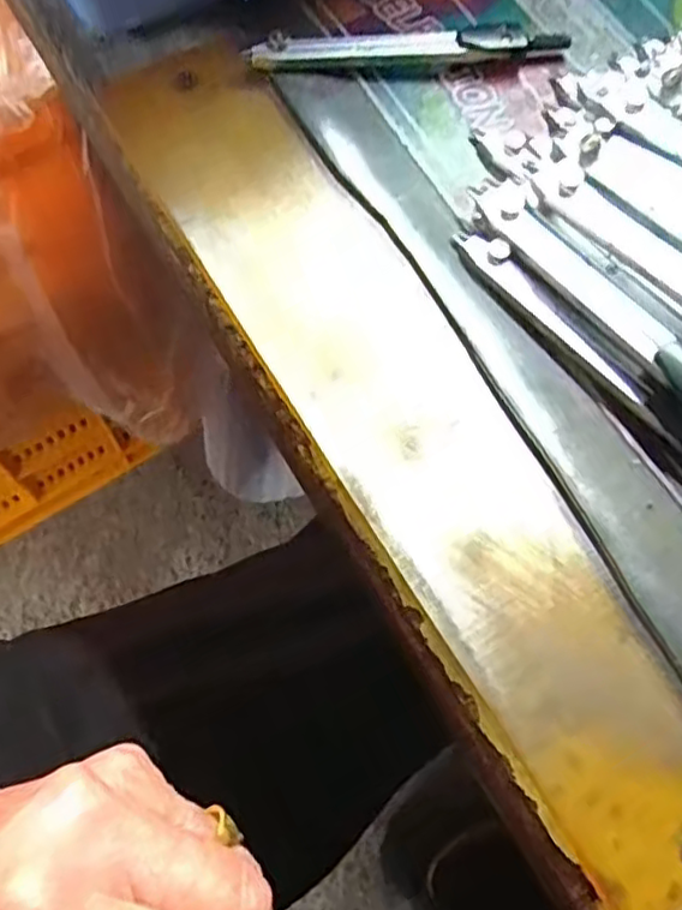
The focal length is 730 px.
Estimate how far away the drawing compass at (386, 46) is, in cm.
25.3
